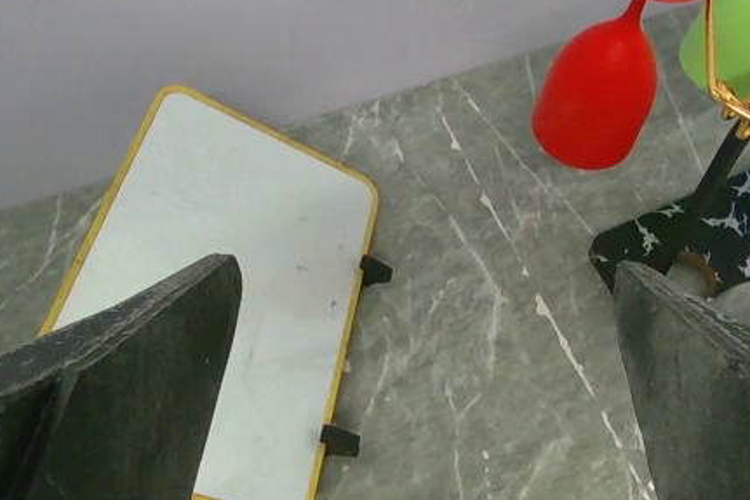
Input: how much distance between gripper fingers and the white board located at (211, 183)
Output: 17.0 in
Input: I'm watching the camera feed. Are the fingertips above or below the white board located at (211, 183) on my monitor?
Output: below
